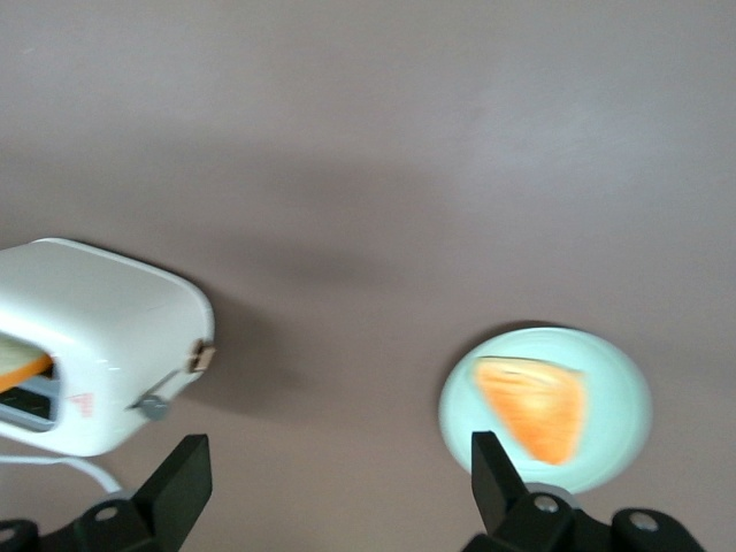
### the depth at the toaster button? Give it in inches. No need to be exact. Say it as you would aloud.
Fifteen inches.

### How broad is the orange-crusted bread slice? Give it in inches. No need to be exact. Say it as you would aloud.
Four inches.

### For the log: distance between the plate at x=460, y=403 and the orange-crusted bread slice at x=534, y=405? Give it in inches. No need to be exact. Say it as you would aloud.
Three inches.

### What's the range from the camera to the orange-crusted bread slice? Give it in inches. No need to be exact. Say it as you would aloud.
Seventeen inches.

